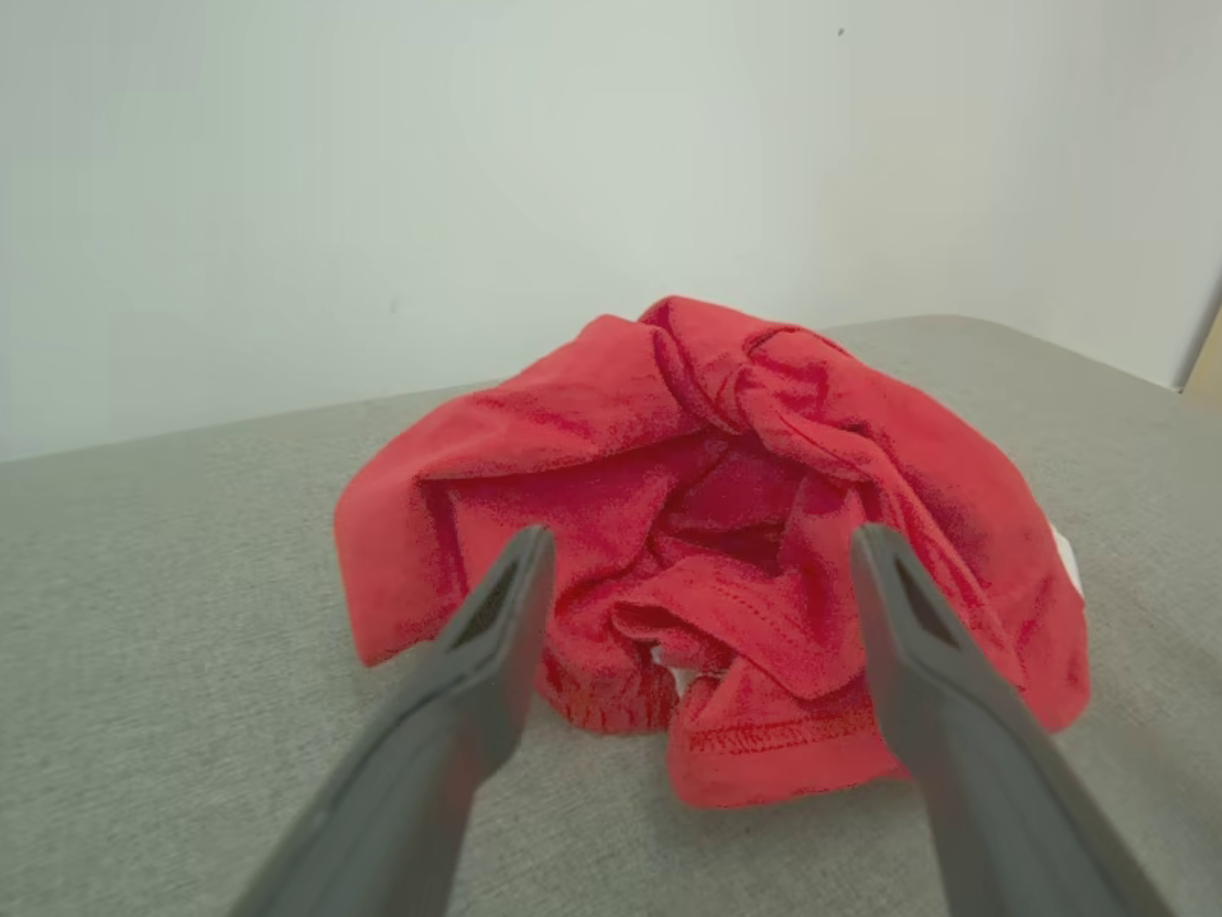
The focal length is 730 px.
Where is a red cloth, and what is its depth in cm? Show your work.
Location: (701, 440)
Opposite edges: (657, 729), (825, 341)
Span in the image = √((825 − 657)² + (729 − 341)²) = 423 px
Physical span ≈ 11.9 cm
Depth = focal length × physical span ÷ span in the image = 730 × 11.9 ÷ 423 = 20.5 cm
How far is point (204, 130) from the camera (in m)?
0.429
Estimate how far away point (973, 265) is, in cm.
82.6
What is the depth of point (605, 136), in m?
0.558
